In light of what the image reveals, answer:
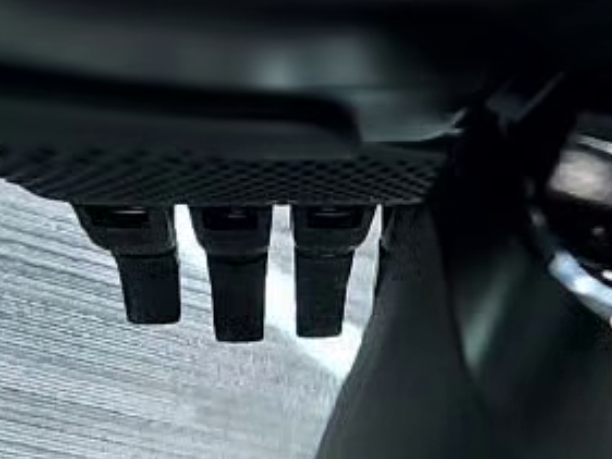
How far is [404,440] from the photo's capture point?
66 millimetres

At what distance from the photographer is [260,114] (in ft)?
0.20

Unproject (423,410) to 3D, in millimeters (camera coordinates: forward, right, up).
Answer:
(64, 12, -18)

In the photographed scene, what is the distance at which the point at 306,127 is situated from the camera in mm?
62

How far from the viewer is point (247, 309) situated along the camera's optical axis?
0.583ft

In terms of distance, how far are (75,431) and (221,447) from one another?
127mm

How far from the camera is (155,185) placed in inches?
3.26

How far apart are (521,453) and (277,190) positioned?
1.66 inches

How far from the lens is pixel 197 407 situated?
0.59 meters

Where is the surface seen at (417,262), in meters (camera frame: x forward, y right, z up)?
(0.068, 0.011, -0.003)

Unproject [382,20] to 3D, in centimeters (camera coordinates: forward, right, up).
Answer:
(5.3, 0.6, 1.6)

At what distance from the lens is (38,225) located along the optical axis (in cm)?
61.0

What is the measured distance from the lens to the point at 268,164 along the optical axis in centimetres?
7.5

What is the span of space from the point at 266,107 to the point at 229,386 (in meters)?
0.57

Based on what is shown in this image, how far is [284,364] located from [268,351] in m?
0.02

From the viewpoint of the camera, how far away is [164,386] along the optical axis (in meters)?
0.59

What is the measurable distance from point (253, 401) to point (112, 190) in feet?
1.79

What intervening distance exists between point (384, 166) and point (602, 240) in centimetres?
2.7
